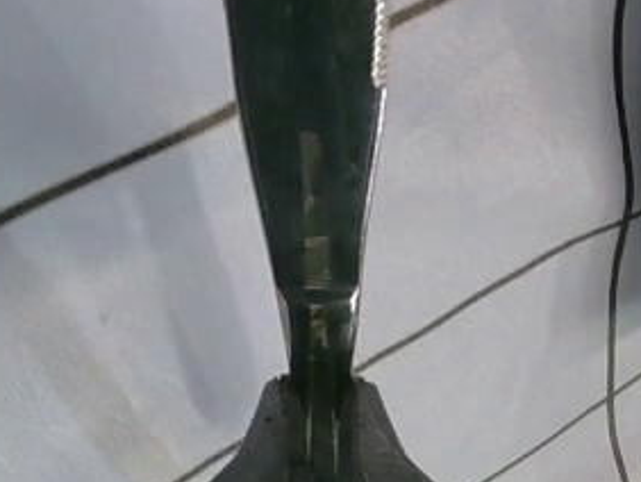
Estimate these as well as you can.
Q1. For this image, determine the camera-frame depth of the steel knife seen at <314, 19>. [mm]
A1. 91

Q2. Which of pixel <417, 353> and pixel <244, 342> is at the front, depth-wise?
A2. pixel <244, 342>

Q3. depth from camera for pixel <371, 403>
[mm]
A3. 132

